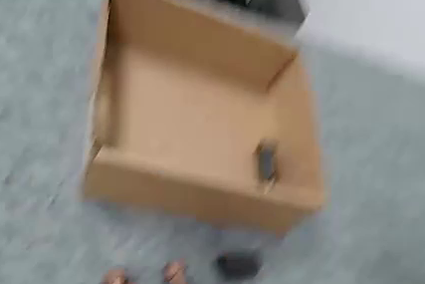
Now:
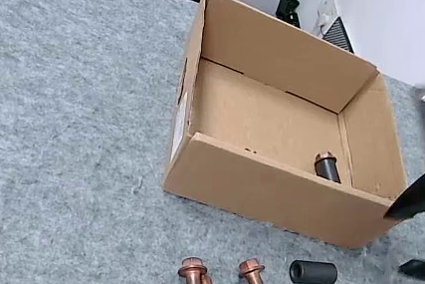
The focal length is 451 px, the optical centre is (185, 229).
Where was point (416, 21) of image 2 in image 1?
out of view
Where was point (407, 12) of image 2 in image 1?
out of view
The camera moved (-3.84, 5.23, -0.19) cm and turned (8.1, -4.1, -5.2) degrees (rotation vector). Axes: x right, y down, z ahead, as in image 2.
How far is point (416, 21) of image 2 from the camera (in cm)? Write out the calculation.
Same point in image 1: out of view, so can't triangulate
Depth: about 110.3 cm
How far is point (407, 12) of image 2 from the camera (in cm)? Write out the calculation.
Same point in image 1: out of view, so can't triangulate
Depth: about 114.0 cm
